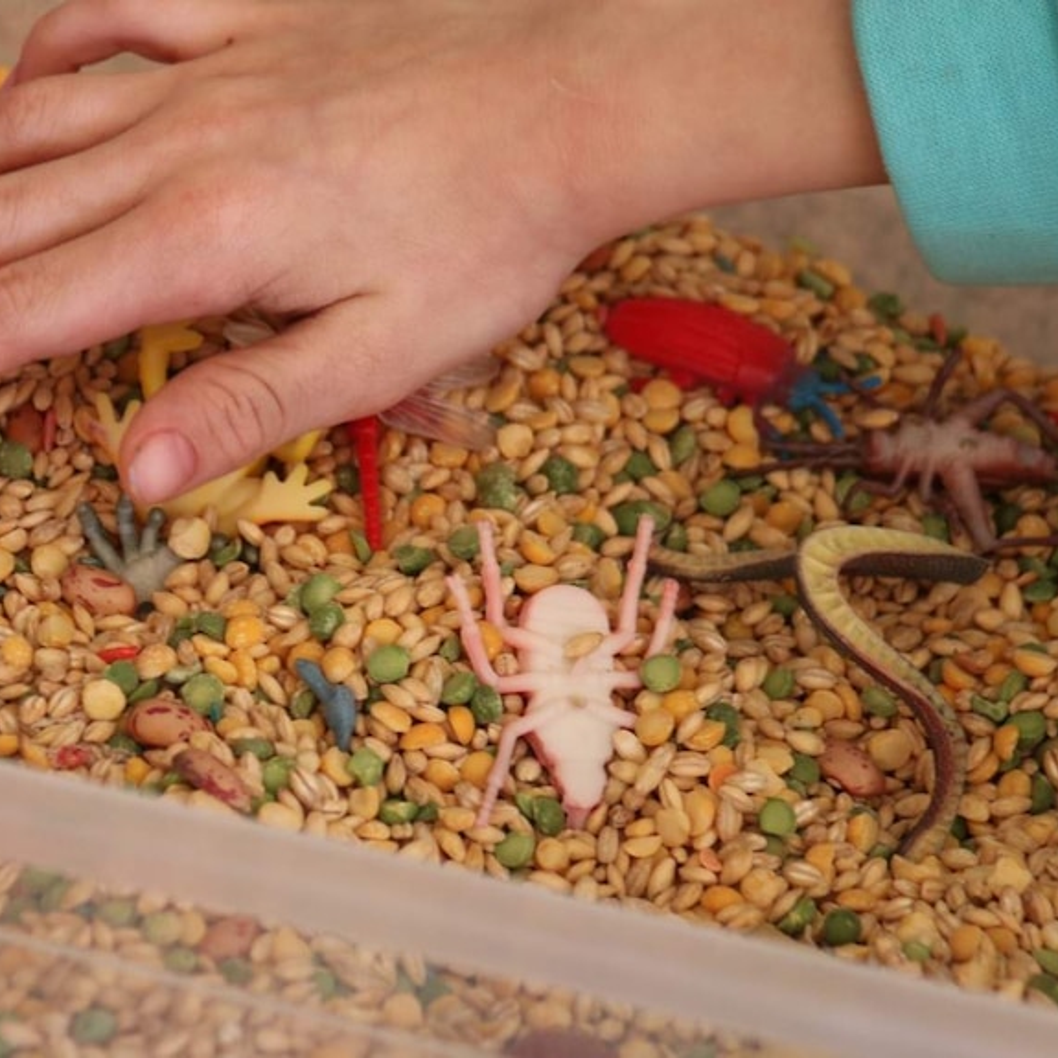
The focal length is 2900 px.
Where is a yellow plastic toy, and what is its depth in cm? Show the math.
Pixel: (232, 486)
Edge pixels: (137, 372), (313, 521)
Span in pixels = √((313 − 137)² + (521 − 372)²) = 231 px
True span ≈ 3.7 cm
Depth = focal length × true span ÷ span in pixels = 2900 × 3.7 ÷ 231 = 46.5 cm
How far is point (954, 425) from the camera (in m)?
0.48
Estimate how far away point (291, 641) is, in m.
0.44
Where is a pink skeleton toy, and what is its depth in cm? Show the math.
Pixel: (562, 672)
Edge pixels: (569, 819), (643, 517)
Span in pixels = √((643 − 569)² + (819 − 517)²) = 311 px
True span ≈ 4.7 cm
Depth = focal length × true span ÷ span in pixels = 2900 × 4.7 ÷ 311 = 43.8 cm
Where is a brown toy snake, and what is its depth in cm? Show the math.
Pixel: (863, 637)
Edge pixels: (801, 545), (963, 792)
Span in pixels = √((963 − 801)² + (792 − 545)²) = 295 px
True span ≈ 4.5 cm
Depth = focal length × true span ÷ span in pixels = 2900 × 4.5 ÷ 295 = 44.2 cm
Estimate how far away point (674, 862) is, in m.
0.43
